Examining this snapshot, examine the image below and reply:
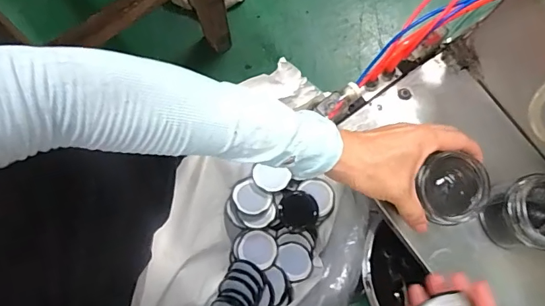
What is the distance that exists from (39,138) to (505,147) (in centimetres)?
44.1

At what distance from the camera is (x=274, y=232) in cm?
69.7

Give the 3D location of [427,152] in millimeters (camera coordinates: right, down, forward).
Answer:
(124, -1, 342)

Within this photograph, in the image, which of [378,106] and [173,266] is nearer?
[378,106]

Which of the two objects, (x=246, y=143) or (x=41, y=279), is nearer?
(x=246, y=143)

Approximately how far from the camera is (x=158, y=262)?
0.597m

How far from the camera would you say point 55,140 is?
0.266 m

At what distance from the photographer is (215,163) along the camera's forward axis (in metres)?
0.644

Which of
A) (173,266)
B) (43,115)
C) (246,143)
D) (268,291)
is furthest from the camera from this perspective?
(268,291)

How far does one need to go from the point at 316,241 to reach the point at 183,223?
8.49 inches

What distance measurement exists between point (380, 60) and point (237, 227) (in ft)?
1.203

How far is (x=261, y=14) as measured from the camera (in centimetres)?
80.1

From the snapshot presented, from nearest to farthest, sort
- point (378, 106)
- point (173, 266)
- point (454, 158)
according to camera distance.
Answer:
point (454, 158) → point (378, 106) → point (173, 266)

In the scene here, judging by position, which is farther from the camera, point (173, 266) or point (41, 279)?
point (173, 266)

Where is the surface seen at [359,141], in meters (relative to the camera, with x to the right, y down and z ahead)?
(0.070, -0.009, 0.341)

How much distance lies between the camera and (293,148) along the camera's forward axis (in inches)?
12.55

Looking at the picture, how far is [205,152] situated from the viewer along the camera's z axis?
0.310 metres

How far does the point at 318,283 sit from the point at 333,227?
0.293ft

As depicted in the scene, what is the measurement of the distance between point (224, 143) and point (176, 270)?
1.230ft

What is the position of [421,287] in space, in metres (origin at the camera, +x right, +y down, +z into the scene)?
(0.124, 0.112, 0.356)

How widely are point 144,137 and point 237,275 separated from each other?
435 millimetres

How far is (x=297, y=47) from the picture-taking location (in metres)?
0.788

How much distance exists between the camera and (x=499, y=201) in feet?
1.344
